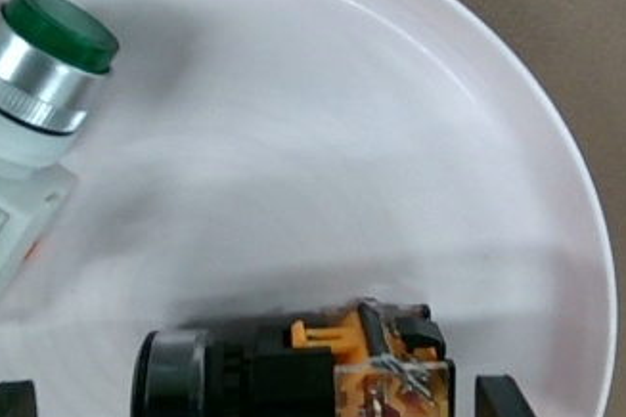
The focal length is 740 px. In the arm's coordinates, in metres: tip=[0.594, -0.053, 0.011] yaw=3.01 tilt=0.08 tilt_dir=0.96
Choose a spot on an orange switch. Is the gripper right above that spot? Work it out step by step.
Orange switch: at (295, 410)
Going straight down, the gripper lands at: (255, 391)
Offset right in the image ≈ 0.009 m
Offset up in the image ≈ 0.002 m
Image right, in the arm's axes = (cos(yaw), sin(yaw)) = (cos(3.01), sin(3.01)) = (-0.991, 0.131)
Image up, in the arm's axes = (-sin(yaw), cos(yaw)) = (-0.131, -0.991)
Move = offset right × image right + offset up × image up = 0.009 × (-0.991, 0.131) + 0.002 × (-0.131, -0.991) = (-0.009, -0.001) m
Target = tip + move = (0.594, -0.053) + (-0.009, -0.001) = (0.585, -0.054) m
Length of the move = √((-0.009)² + (-0.001)²) = 0.009 m
Lined up (within 0.02 m)? 0.009 < 0.02, so yes
